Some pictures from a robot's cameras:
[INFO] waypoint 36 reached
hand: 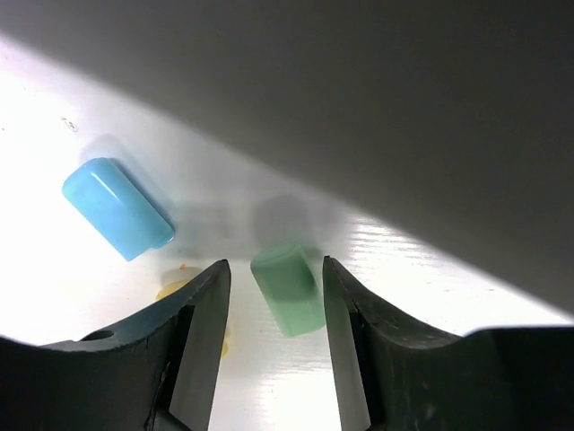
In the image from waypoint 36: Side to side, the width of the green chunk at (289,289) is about 2 centimetres.
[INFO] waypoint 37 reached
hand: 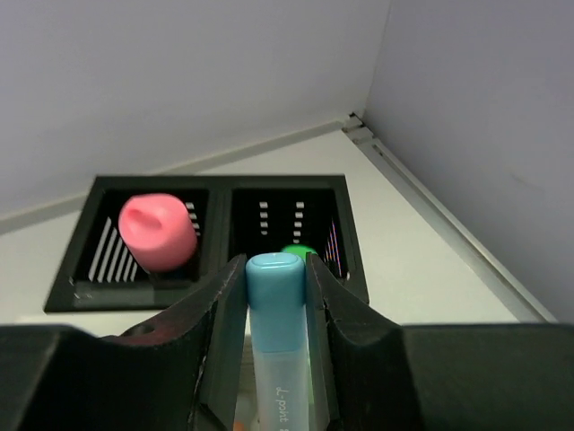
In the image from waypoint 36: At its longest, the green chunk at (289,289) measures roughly 4 centimetres.
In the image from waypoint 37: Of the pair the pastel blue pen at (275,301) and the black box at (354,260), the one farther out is the black box.
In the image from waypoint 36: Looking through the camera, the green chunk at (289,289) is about 15 centimetres away.
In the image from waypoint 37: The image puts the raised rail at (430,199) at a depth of 46 centimetres.
